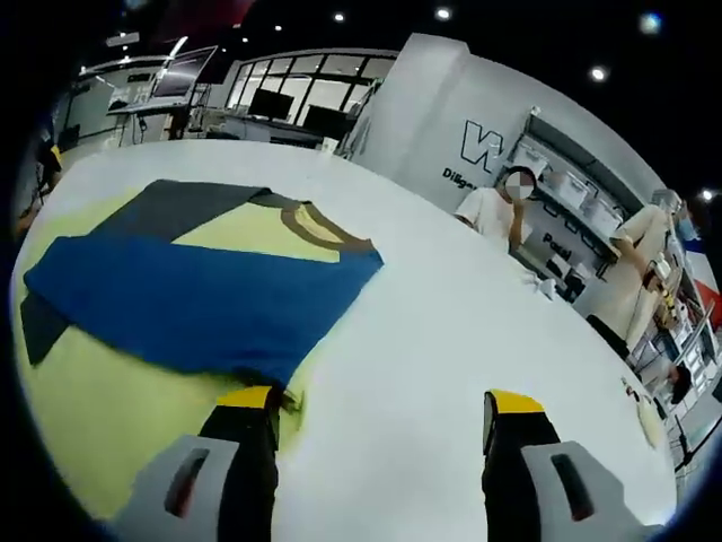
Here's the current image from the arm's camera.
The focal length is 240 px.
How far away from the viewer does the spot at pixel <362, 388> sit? About 147 mm.
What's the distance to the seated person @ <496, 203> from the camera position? About 1314 mm.
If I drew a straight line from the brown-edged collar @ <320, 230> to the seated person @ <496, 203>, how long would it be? About 1395 mm.
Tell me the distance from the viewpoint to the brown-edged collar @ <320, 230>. About 294 mm.
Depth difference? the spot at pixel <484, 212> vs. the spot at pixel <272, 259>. About 1100 mm.
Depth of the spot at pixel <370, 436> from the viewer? About 120 mm.
